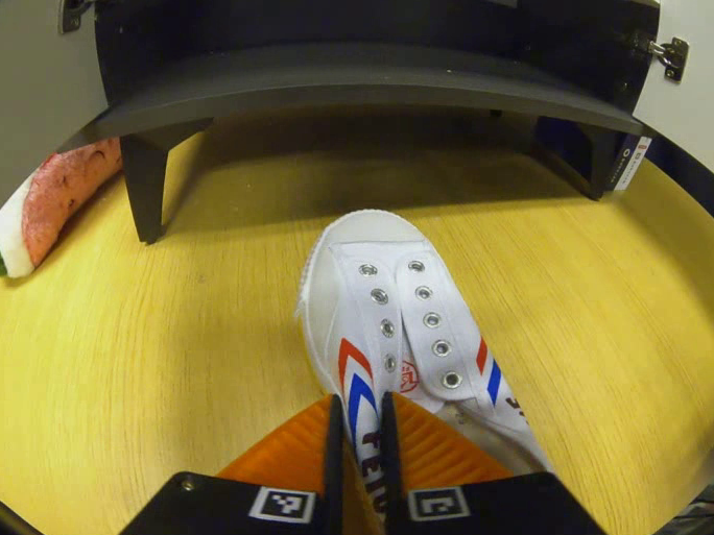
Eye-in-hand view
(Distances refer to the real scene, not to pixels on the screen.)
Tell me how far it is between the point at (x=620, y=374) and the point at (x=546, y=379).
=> It comes to 6.8 centimetres.
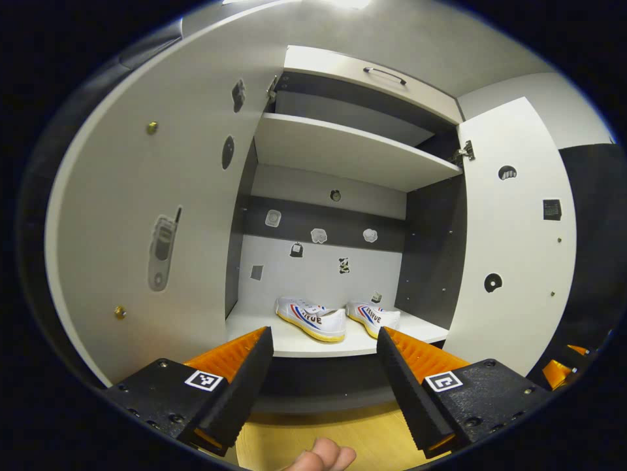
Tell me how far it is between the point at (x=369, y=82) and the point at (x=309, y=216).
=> It comes to 42.6 centimetres.
